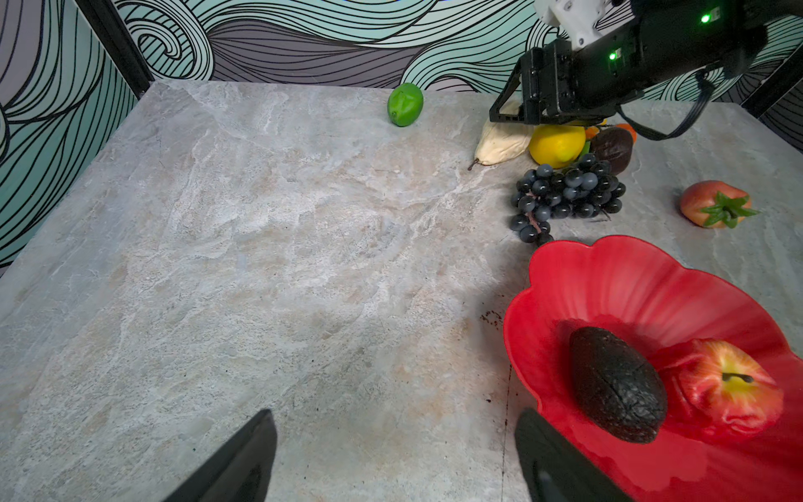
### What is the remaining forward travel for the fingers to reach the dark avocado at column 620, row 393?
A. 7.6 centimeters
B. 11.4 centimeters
A

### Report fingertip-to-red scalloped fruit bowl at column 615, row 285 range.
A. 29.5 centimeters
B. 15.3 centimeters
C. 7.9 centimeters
A

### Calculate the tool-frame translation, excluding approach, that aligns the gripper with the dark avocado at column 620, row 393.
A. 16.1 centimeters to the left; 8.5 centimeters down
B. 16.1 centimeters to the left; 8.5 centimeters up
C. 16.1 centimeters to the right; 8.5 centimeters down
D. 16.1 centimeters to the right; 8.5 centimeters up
C

